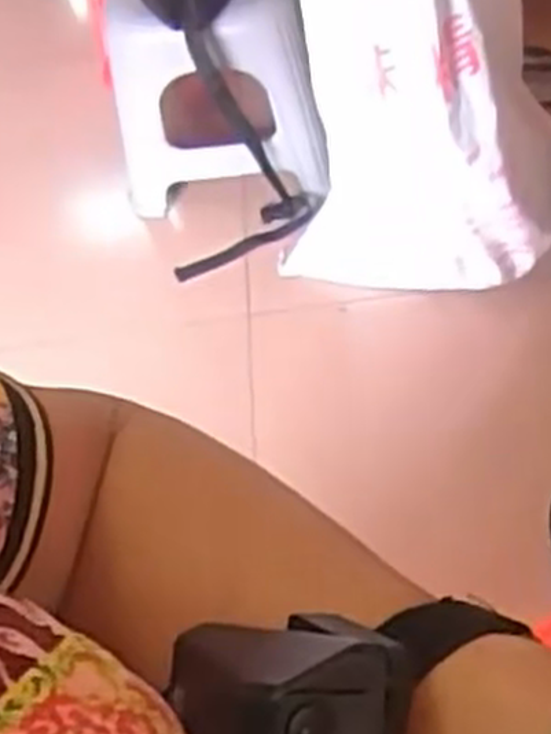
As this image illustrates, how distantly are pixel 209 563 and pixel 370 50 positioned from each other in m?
0.915

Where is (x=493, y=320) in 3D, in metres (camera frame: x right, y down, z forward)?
(0.309, -0.067, 1.483)

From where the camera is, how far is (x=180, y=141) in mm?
1503

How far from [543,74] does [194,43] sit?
61.3 centimetres

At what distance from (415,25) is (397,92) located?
0.407ft

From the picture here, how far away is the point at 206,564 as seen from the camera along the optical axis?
0.312 metres

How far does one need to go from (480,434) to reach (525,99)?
55.1 cm

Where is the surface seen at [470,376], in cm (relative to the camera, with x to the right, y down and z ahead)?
(29.0, 1.2, 156.9)

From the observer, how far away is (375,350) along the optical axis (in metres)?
1.554

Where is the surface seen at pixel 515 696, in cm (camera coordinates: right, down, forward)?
(5.4, 7.3, 24.4)

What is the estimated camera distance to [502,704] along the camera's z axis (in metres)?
0.243

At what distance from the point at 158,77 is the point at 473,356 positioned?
59.2 cm

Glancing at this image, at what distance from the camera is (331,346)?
155.8 cm

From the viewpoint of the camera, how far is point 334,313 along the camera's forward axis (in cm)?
150.5

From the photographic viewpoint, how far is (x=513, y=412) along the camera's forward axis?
5.255 feet

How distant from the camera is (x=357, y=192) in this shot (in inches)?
53.41

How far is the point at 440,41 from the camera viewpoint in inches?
41.51

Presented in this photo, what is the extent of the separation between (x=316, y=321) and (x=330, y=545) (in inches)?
47.60
